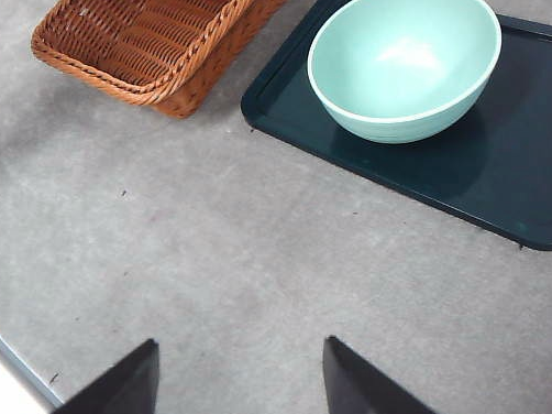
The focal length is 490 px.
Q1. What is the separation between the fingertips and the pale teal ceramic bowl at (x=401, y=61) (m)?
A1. It's 0.327 m.

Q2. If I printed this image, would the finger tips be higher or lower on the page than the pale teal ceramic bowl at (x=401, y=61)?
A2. The finger tips are lower in the image.

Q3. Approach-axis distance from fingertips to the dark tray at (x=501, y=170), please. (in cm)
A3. Approximately 21.4 cm.

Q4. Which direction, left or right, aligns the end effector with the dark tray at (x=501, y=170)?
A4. I'm going with right.

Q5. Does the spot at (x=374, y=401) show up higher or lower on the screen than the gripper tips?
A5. The spot at (x=374, y=401) is lower in the picture.

